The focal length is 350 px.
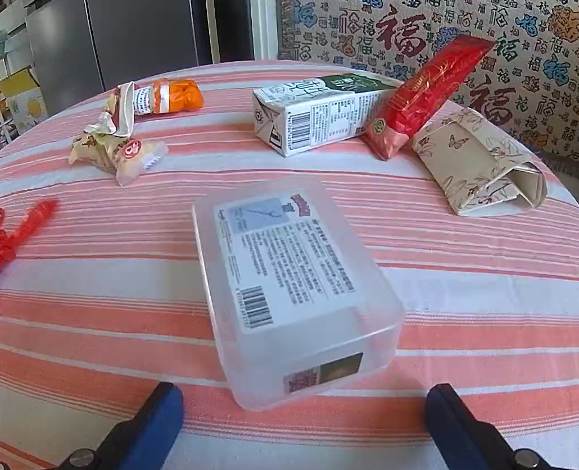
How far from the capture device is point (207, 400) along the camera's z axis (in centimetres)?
11.0

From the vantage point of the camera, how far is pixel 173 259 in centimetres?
16.3

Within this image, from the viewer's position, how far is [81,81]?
1.036m

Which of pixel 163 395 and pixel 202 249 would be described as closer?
pixel 163 395

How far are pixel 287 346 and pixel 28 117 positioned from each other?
1.876 metres

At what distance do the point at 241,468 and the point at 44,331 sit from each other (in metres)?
0.113

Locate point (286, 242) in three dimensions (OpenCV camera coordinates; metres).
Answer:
(-0.001, 0.003, 0.117)

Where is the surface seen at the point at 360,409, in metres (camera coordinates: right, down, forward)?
(0.024, 0.059, 0.106)

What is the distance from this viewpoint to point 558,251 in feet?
0.545

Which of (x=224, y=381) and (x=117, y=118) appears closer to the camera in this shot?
(x=224, y=381)

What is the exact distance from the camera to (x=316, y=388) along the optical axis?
0.355ft

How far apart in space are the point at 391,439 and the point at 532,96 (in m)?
0.890

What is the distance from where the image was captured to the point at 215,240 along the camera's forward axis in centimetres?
12.1

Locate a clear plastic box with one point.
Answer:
(286, 273)

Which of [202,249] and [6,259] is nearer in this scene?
[202,249]

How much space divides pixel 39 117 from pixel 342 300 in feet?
5.867

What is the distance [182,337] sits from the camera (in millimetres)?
130

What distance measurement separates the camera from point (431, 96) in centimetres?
21.7
